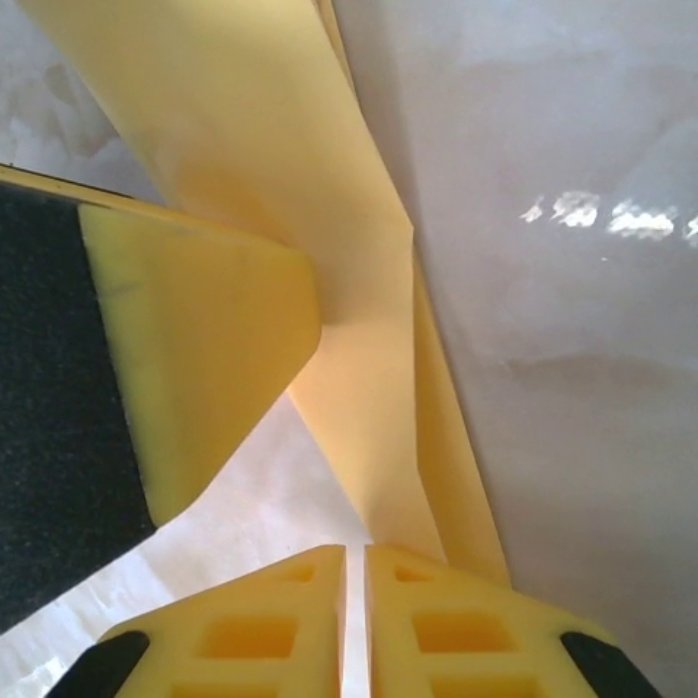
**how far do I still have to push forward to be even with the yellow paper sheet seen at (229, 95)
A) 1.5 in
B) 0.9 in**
A

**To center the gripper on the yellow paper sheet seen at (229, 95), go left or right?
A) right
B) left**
B

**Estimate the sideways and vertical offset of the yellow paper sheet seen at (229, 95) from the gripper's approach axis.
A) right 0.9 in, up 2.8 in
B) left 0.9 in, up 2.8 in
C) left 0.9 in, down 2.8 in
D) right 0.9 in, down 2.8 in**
B

